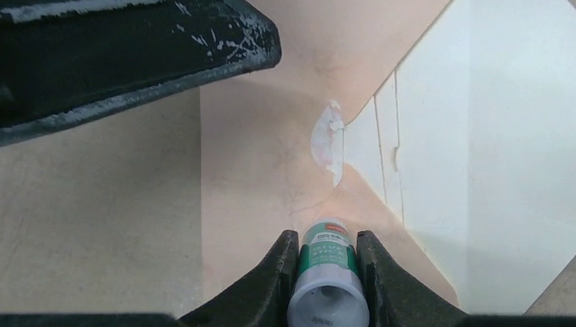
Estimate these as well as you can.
Estimate how far from the lens the spot at (196, 80) is. Use cm.
=> 12.3 centimeters
What depth would a depth sensor at the camera report for the spot at (331, 196), in cm?
=> 17.4 centimeters
Tell me the distance from the camera to the spot at (330, 110). Use cm.
=> 17.5 centimeters
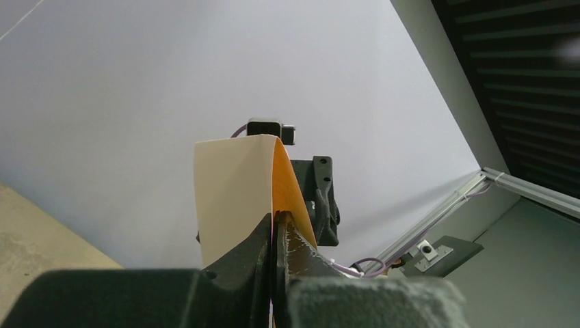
Estimate how far from the lens the spot at (57, 136) is. Use cm.
=> 65.0 centimeters
What depth would a depth sensor at the camera report for the spot at (176, 149), in cm?
=> 71.1 centimeters
Tell me the distance from the camera to the spot at (551, 264). Use cm.
=> 255.7 centimeters
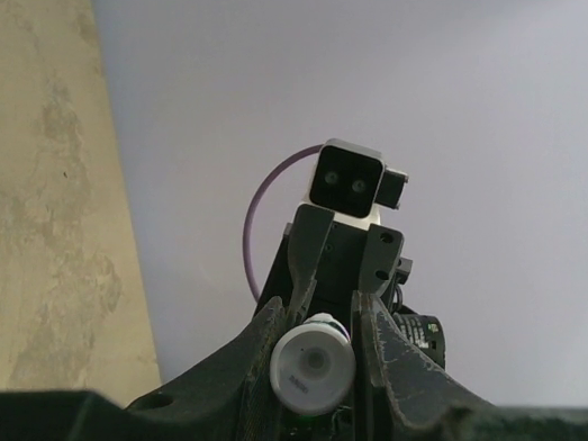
Estimate how far from the lens the spot at (469, 138) is. Use cm.
=> 75.1 centimeters
What depth would a depth sensor at the camera report for the spot at (30, 426), in cm?
=> 3.5 centimeters
Tell me the distance from the camera to the spot at (207, 63). Use cm.
=> 78.8 centimeters
